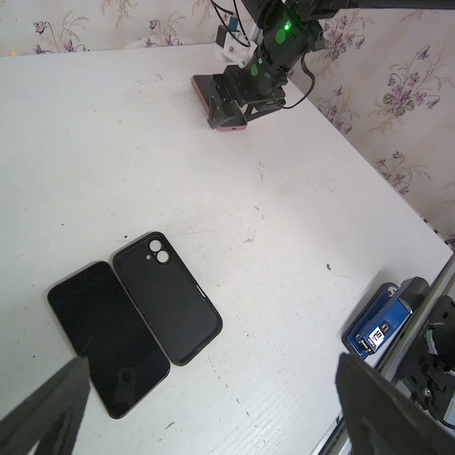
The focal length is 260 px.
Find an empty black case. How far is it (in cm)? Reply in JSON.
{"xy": [168, 300], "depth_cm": 31.8}
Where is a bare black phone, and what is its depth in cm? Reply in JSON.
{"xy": [109, 334], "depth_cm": 28.2}
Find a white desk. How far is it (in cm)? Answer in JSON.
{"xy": [14, 158], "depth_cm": 35.4}
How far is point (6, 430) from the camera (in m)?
0.062
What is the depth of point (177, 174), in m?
0.422
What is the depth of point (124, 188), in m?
0.381
